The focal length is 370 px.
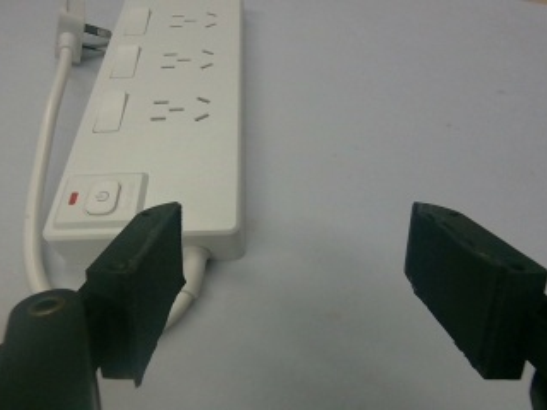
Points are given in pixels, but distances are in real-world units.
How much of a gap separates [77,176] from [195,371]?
0.104 metres

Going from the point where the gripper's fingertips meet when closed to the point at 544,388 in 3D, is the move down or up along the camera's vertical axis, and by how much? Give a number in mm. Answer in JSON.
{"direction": "down", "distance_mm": 25}

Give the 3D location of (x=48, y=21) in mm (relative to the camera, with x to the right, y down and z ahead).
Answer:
(-184, -151, 296)

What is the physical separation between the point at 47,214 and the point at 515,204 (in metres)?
0.246

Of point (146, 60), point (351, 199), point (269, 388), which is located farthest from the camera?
point (146, 60)

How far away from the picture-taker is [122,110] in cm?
19.8

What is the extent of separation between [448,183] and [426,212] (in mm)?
128

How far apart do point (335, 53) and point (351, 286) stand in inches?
6.92

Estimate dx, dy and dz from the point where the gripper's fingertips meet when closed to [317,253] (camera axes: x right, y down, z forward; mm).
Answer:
(16, 17, 68)

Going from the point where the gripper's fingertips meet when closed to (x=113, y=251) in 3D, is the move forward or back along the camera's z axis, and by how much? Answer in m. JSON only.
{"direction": "back", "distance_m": 0.039}

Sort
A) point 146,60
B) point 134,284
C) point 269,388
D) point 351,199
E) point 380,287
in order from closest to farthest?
1. point 134,284
2. point 269,388
3. point 380,287
4. point 351,199
5. point 146,60

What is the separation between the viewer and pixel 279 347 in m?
0.156

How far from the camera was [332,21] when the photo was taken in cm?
29.2

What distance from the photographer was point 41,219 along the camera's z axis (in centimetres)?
18.9

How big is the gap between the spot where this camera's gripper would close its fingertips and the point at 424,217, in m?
0.038

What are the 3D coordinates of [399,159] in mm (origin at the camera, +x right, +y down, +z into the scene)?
(71, -26, 214)

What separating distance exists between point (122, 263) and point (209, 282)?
4.15 inches

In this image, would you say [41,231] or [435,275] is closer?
[435,275]

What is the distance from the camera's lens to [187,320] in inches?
6.37

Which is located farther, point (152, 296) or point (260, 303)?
point (260, 303)

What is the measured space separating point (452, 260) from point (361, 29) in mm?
252

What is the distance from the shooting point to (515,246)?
7.25 inches

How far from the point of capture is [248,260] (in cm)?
17.8

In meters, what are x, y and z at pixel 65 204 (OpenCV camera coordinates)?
(-0.093, 0.000, 0.163)

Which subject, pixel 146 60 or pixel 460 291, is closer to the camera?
pixel 460 291

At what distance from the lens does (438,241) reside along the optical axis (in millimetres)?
86

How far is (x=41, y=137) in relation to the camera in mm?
191
